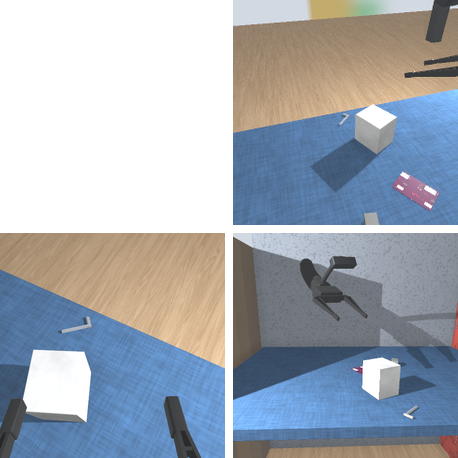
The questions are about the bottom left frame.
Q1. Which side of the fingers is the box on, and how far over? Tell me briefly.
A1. My estimate is 4.9 cm left.

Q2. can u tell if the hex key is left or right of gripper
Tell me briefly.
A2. Confirmed: left.

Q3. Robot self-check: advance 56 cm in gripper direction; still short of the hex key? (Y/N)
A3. N

